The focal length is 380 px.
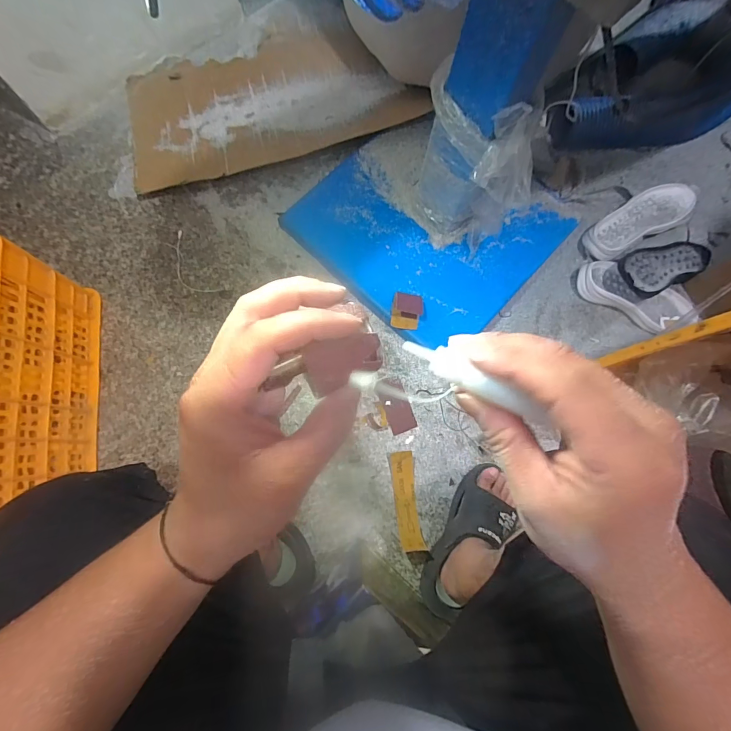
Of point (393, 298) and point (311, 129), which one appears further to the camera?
point (311, 129)

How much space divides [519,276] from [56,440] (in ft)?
3.364

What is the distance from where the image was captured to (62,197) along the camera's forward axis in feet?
2.918

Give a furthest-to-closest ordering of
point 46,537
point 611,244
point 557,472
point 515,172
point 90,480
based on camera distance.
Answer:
1. point 611,244
2. point 515,172
3. point 90,480
4. point 46,537
5. point 557,472

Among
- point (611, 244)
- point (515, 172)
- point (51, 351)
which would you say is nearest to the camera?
point (515, 172)

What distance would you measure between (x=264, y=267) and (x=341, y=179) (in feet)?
0.883

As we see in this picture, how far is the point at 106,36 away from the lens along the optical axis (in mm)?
854

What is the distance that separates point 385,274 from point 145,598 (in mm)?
732

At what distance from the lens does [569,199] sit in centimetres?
93.6

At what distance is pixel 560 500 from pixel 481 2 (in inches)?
22.72

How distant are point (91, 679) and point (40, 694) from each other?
0.85 inches

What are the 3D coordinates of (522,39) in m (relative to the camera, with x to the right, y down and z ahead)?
(0.188, -0.390, 0.453)

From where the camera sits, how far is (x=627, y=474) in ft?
0.460

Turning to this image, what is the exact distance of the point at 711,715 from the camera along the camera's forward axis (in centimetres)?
20.3

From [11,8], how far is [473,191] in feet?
3.113

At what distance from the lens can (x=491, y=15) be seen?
45.9 cm

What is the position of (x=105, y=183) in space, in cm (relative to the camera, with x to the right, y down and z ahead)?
(-61.6, -43.2, 90.0)

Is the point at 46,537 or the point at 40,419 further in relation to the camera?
the point at 40,419

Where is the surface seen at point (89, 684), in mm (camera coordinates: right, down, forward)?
(-144, 167, 199)

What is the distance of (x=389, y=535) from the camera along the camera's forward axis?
0.752 m

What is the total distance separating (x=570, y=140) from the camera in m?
0.950

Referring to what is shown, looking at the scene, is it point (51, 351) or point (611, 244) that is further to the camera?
point (611, 244)

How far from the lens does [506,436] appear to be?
0.576 ft
